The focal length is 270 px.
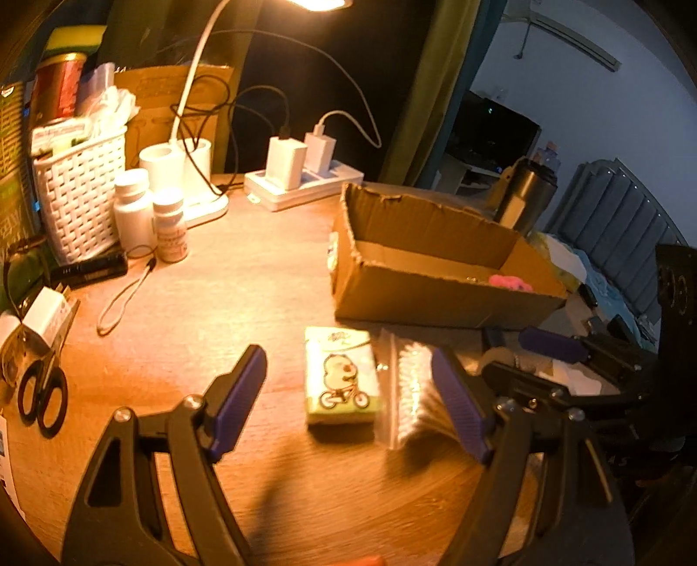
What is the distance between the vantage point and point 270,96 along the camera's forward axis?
44.5 centimetres

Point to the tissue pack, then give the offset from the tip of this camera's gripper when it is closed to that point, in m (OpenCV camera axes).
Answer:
(342,383), offset (-0.002, 0.025, 0.018)

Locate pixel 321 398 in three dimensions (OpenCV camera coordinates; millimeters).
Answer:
(-14, 65, 139)

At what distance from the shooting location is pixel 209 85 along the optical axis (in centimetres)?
22.2

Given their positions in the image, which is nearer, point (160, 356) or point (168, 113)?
point (160, 356)

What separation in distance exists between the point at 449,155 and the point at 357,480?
1281 millimetres

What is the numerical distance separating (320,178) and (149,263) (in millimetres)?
258

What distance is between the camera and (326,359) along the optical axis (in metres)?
0.158

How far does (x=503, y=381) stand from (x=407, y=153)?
0.933 meters

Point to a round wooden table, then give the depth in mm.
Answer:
(196, 304), 186 mm

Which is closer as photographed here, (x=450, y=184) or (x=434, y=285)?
(x=434, y=285)

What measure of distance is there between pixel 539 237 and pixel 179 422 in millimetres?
554

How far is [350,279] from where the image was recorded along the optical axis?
0.608 ft

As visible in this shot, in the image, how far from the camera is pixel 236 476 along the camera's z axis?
110mm

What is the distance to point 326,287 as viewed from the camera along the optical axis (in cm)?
24.3

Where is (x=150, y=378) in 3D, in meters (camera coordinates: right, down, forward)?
(-0.128, 0.064, 0.132)

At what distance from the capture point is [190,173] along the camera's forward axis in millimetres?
244

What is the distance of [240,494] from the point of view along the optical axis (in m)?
0.103

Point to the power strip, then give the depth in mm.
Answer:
(305, 185), 332 mm

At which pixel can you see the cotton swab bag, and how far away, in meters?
[407,392], 0.151 meters

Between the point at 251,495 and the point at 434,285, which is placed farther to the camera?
the point at 434,285
